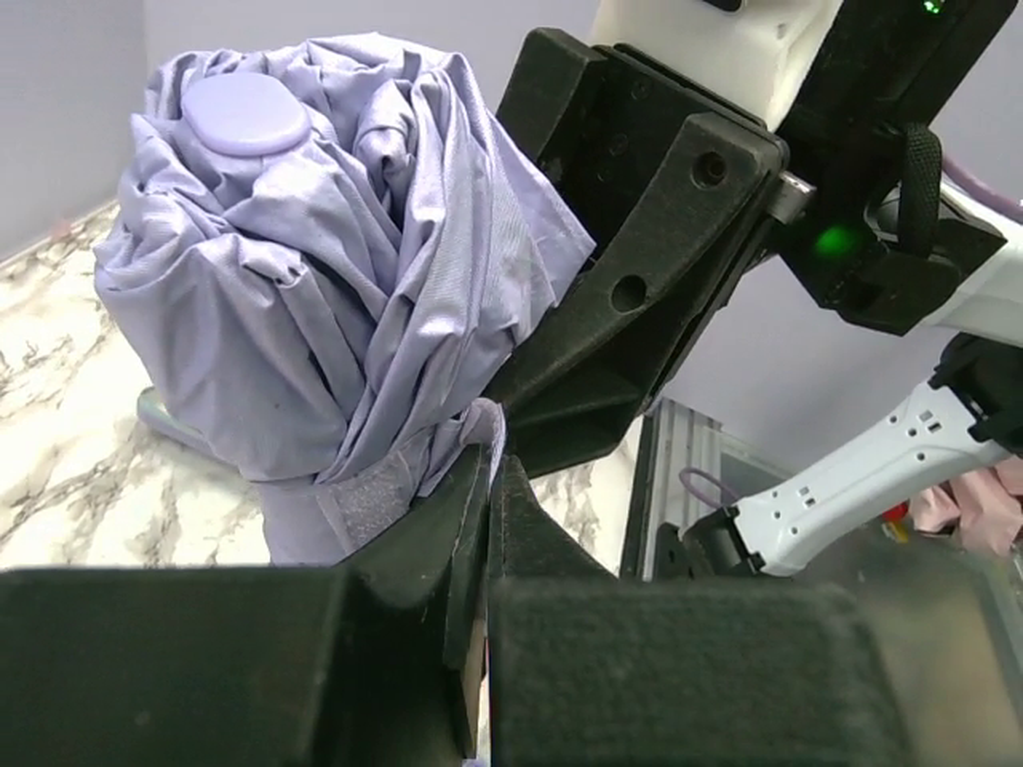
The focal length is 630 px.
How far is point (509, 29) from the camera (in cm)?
62.2
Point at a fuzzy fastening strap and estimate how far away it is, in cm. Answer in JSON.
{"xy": [376, 502], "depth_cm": 12.7}
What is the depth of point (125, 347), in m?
0.622
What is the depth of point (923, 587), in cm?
79.7
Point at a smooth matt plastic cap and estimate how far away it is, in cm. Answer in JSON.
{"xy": [245, 115], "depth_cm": 8.4}
